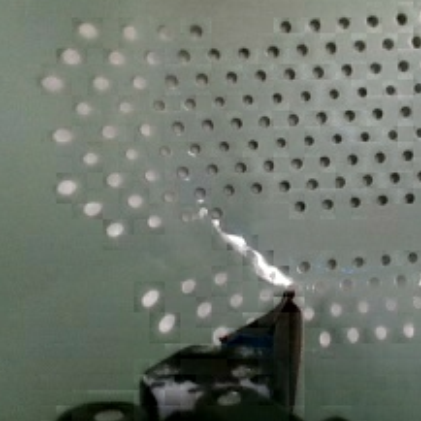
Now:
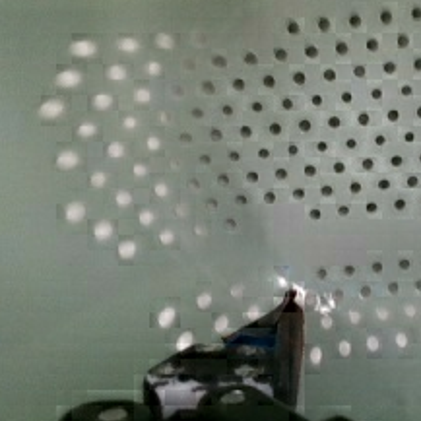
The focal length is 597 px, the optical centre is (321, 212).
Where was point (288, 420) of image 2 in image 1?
on the gripper
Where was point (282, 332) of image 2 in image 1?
on the gripper
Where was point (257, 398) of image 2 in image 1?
on the gripper
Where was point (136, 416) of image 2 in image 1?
on the gripper
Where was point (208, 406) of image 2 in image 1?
on the gripper
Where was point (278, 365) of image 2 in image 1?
on the gripper
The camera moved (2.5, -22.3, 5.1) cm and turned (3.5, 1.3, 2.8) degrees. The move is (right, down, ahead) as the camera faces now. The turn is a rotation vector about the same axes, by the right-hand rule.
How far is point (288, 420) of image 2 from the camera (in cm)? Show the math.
In image 1: it moves with the camera, so can't triangulate
Depth ≈ 9.6 cm
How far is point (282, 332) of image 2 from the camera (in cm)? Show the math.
In image 1: it moves with the camera, so can't triangulate
Depth ≈ 13.3 cm
